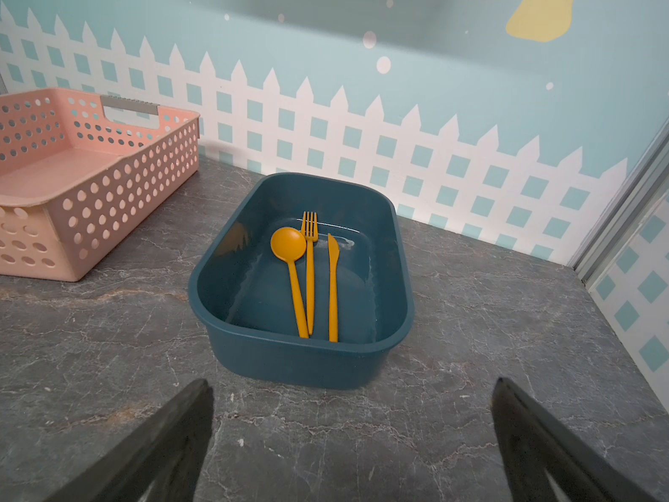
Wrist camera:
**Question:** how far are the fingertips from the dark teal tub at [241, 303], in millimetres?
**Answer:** 204 millimetres

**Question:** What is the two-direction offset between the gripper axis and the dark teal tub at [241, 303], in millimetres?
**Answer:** left by 101 millimetres, down by 87 millimetres

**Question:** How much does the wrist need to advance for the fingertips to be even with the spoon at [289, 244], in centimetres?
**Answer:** 23.1 centimetres

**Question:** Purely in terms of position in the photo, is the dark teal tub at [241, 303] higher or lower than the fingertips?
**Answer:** higher

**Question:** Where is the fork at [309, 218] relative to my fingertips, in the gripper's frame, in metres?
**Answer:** left by 0.053 metres, down by 0.067 metres, forward by 0.298 metres

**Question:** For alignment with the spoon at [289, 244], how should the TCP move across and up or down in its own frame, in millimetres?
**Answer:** left by 69 millimetres, down by 70 millimetres

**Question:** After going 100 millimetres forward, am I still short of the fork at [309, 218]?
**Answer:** yes

